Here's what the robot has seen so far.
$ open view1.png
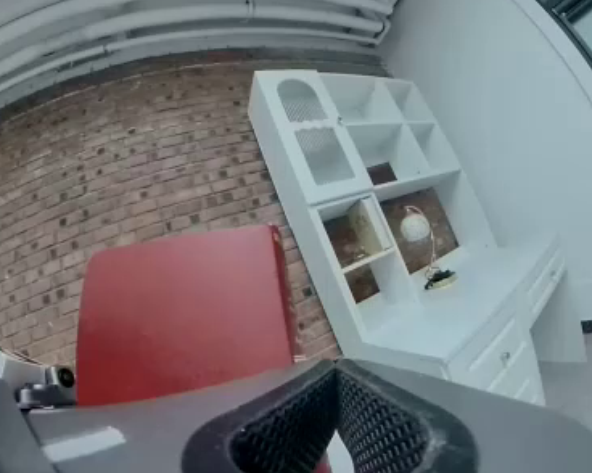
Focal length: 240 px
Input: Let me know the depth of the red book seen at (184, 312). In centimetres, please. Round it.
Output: 16 centimetres
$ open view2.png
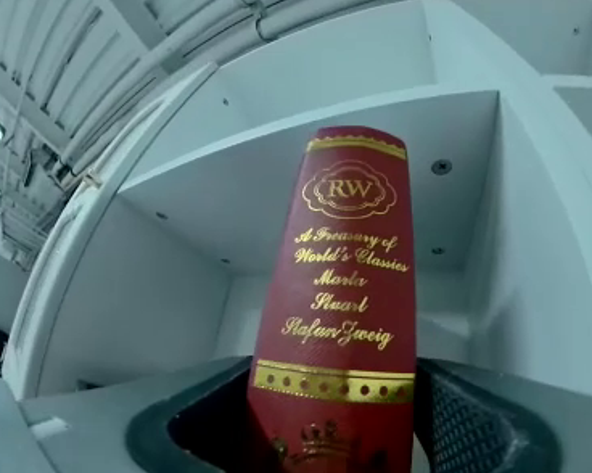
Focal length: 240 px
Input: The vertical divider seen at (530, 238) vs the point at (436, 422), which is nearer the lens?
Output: the point at (436, 422)
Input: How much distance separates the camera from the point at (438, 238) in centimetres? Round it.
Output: 22 centimetres
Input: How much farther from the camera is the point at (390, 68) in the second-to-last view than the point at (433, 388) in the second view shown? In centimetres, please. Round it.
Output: 166 centimetres
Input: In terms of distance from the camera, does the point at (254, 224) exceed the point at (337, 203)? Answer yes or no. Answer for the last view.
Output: yes
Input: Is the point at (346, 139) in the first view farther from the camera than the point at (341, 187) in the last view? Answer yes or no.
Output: yes
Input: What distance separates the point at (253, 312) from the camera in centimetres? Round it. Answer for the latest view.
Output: 39 centimetres
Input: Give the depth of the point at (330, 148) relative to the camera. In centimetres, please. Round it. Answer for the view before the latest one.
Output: 94 centimetres
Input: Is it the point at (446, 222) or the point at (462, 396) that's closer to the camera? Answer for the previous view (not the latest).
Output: the point at (462, 396)
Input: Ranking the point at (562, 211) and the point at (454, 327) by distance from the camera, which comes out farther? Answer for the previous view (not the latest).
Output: the point at (562, 211)
